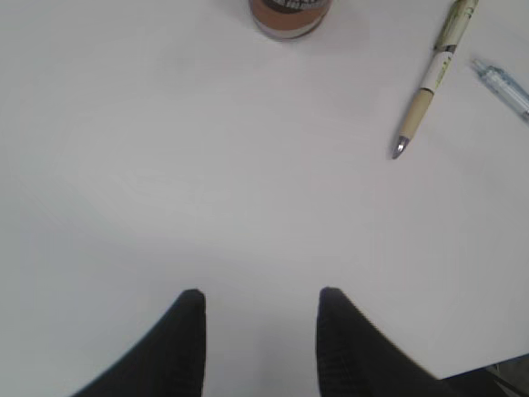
<question>In which direction and by how much should the end effector translate sideways to align with the beige pen?</question>
<answer>13.9 centimeters right.</answer>
<question>In the direction the gripper is pointing, how far off is the beige pen?</question>
<answer>25.6 centimeters.</answer>
